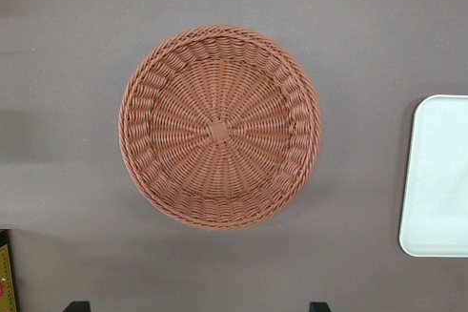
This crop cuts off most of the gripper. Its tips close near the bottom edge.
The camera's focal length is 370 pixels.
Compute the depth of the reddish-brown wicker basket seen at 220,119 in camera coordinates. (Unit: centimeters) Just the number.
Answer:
57.5
